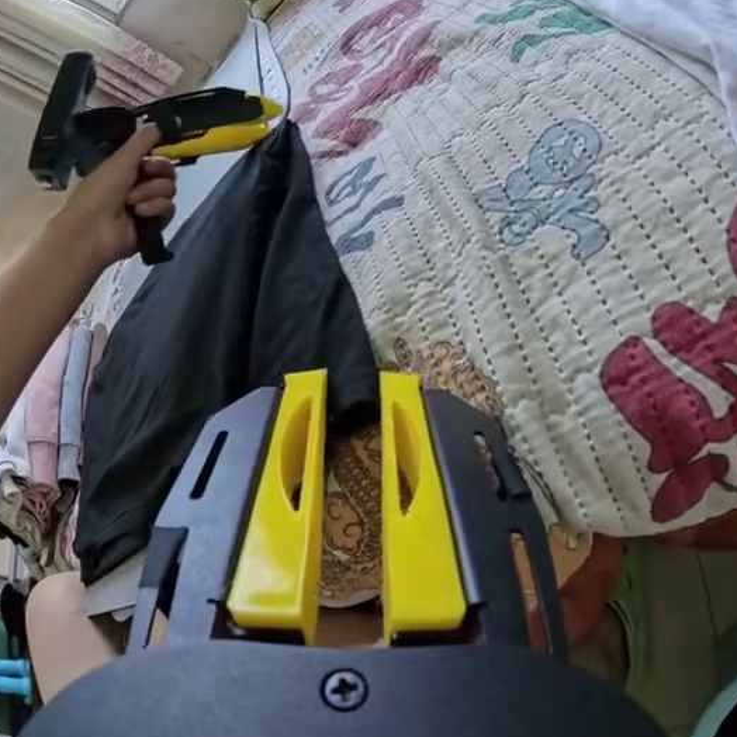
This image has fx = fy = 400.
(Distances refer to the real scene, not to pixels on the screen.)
Distance of pixel [528, 184] relative to pixel [342, 86]? Roughly is fine. Spell it out.

Thirty-nine centimetres.

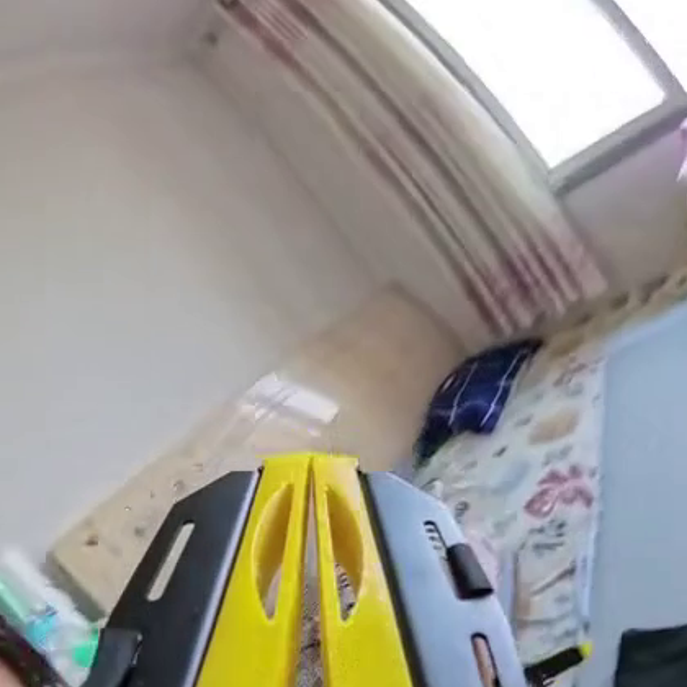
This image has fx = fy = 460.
Distance of pixel [175, 223] relative to pixel [601, 255]? Roughly is fine. Spell it out.

Two hundred forty-nine centimetres.

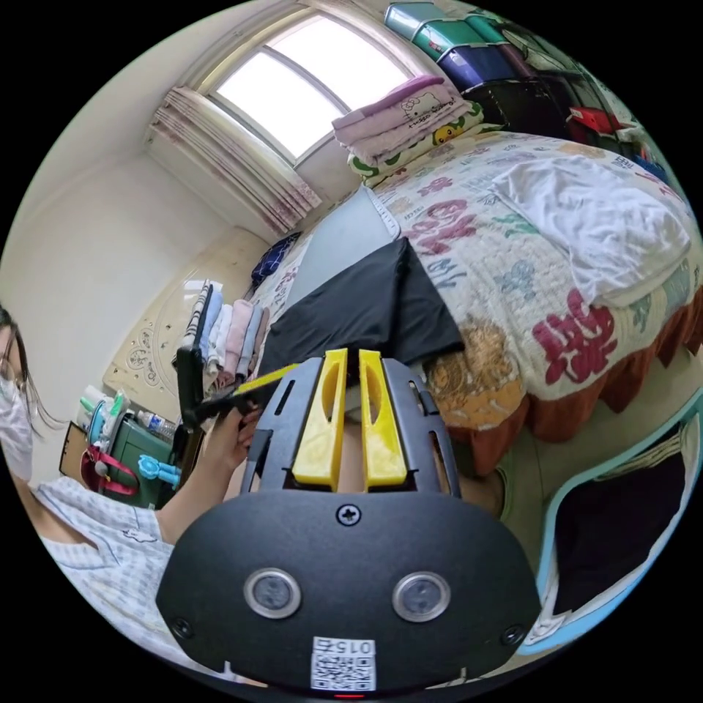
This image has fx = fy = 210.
Distance of pixel [288, 288] relative to pixel [239, 288]? Roughly is fine. Spell it out.

One hundred forty centimetres.

